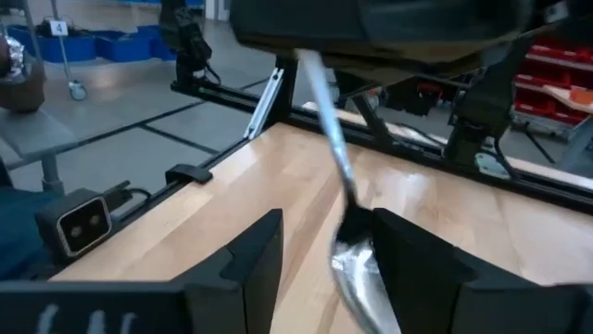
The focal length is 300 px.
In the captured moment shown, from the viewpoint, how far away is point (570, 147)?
228.0 cm

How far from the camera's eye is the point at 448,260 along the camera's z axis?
0.219 ft

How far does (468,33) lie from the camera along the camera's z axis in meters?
0.09

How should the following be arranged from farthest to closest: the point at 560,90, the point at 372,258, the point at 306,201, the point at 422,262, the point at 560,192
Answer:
the point at 560,90
the point at 560,192
the point at 306,201
the point at 372,258
the point at 422,262

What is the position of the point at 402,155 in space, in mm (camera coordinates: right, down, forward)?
(191, -24, 551)

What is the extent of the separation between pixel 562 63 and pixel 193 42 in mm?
3532

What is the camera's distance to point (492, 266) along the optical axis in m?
0.06

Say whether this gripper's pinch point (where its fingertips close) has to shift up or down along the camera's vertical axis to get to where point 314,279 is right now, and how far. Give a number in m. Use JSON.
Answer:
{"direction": "down", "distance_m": 0.088}

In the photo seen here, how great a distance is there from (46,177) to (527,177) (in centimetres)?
99.1

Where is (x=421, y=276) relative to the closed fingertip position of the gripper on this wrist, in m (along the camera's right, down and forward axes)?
(0.019, 0.007, -0.038)

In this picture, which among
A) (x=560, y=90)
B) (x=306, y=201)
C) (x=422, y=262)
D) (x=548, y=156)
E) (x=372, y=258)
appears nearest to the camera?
(x=422, y=262)

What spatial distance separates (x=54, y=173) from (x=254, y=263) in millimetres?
835

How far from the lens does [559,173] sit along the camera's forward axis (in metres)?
0.56

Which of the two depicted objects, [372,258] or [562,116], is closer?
[372,258]

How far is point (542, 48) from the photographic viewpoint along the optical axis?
2820mm

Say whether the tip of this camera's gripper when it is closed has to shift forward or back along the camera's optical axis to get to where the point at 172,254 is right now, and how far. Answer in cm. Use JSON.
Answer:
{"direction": "forward", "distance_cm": 18.1}

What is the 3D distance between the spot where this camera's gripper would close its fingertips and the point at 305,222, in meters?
0.26

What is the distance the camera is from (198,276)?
5.9 cm

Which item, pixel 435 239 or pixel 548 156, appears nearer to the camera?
pixel 435 239

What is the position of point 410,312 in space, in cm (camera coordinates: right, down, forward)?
(2.9, 3.7, 7.7)

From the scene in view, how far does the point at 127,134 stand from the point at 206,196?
6.343 feet

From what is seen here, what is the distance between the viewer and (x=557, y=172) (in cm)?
56.9

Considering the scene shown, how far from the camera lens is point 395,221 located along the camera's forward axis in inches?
3.60

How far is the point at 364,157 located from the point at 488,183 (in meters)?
0.21

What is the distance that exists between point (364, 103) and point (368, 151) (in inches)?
3.45

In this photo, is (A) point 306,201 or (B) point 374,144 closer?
(A) point 306,201

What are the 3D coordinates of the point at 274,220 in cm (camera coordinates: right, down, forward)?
(-0.7, 1.6, 9.3)
